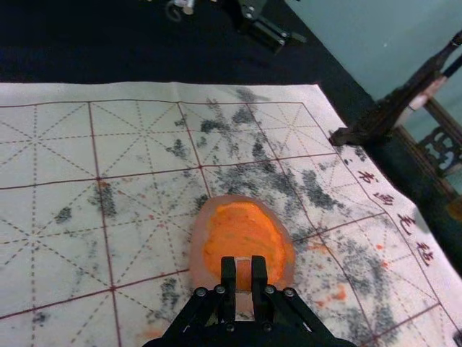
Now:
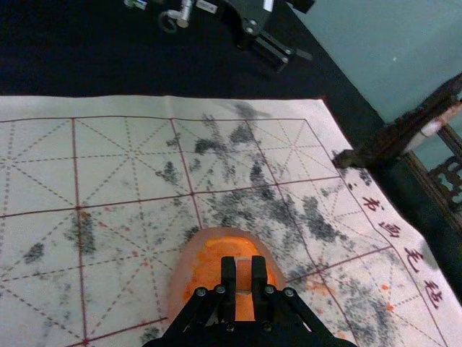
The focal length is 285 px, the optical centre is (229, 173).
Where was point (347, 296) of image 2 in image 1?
[345, 254]
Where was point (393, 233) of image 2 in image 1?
[386, 201]
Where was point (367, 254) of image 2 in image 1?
[363, 219]
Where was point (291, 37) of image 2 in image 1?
[287, 29]
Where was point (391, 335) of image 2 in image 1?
[386, 288]
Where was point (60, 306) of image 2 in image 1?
[89, 258]
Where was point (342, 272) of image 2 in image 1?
[340, 234]
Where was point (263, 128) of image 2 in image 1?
[263, 110]
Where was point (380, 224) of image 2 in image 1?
[374, 194]
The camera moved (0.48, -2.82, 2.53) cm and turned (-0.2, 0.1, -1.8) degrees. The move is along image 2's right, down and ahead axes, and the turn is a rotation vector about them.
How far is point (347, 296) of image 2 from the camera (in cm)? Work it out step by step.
In image 1: (345, 254)
Lens distortion: small
Corrected for the turn = (345, 254) rotated by (0.2, -0.1, 1.8) degrees = (342, 256)
Shift in y = 256 - 296 = -40 px
Pixels from centre = 256 - 173 = 83 px
Depth = (focal length · move down - pixels from centre · move ahead) / shift = (285 · (-2.82) - 83 · 2.53) / (-40) = (-803.7 - 209.99) / (-40) = -1013.69 / (-40) = 25.3 cm
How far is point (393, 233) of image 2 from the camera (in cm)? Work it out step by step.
In image 1: (386, 201)
Lens distortion: small
Corrected for the turn = (386, 201) rotated by (0.2, -0.1, 1.8) degrees = (384, 205)
Shift in y = 205 - 233 = -28 px
Pixels from centre = 205 - 173 = 32 px
Depth = (focal length · move down - pixels from centre · move ahead) / shift = (285 · (-2.82) - 32 · 2.53) / (-28) = (-803.7 - 80.96) / (-28) = -884.66 / (-28) = 31.6 cm
